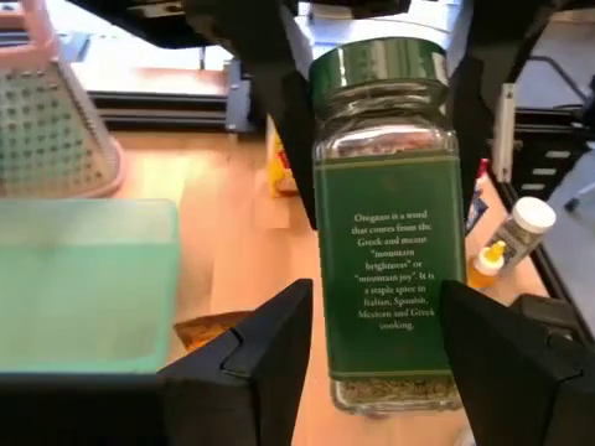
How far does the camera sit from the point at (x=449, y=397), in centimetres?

about 11.0 cm

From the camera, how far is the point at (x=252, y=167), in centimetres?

about 60.1 cm

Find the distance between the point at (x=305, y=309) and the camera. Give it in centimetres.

about 9.1 cm

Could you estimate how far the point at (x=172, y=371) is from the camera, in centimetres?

about 6.2 cm

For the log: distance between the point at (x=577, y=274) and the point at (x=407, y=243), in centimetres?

about 178.4 cm

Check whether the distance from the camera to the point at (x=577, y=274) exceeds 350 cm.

no

